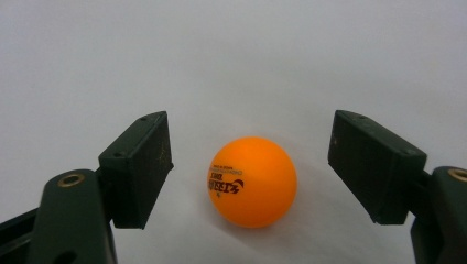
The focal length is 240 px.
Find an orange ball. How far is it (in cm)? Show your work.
Pixel: (251, 176)
Edge pixels: (220, 150), (283, 213)
Size in the image = sqrt((283 - 220)^2 + (213 - 150)^2) = 89 px
Physical size ≈ 3.7 cm
Distance = focal length * physical size / size in the image = 240 * 3.7 / 89 = 10.0 cm
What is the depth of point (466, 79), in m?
0.141
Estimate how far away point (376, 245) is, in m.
0.108
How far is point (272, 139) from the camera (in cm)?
13.9
